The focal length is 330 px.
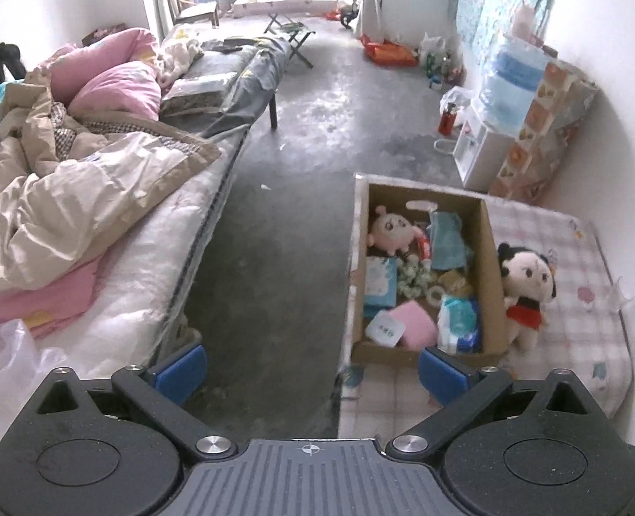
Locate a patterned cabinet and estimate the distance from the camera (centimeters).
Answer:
(546,128), 82.2 centimeters

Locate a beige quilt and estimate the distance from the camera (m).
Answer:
[67, 200], 0.492 m

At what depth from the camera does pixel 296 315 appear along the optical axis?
1.081 meters

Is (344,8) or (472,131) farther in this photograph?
(344,8)

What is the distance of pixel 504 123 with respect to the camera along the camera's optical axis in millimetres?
1083

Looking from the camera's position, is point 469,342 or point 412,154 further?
point 412,154

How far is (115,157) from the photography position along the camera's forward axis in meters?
0.604

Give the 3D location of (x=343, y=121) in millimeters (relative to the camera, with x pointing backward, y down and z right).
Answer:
(-1677, -729, 141)

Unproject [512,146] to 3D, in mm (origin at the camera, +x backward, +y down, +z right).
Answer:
(-1008, -407, 702)

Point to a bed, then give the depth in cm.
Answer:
[103,226], 53.2 cm

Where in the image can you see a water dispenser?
(484, 155)

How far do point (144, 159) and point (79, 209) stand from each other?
205 millimetres

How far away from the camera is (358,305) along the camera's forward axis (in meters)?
0.554

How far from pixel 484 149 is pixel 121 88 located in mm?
1305

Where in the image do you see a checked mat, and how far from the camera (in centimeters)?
(578, 289), 67.0 centimeters

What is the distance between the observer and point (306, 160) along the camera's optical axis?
4.890 ft

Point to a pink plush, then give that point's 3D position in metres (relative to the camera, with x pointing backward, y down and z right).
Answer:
[389,235], at (-0.688, -0.048, 0.151)

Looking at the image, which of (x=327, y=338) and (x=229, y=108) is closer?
(x=229, y=108)

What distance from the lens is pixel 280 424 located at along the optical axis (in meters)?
0.890

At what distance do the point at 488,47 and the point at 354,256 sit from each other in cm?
165.2

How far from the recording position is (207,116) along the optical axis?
0.823 meters

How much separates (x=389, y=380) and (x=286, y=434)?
1.516 ft

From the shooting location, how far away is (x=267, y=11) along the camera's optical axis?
1.959 meters
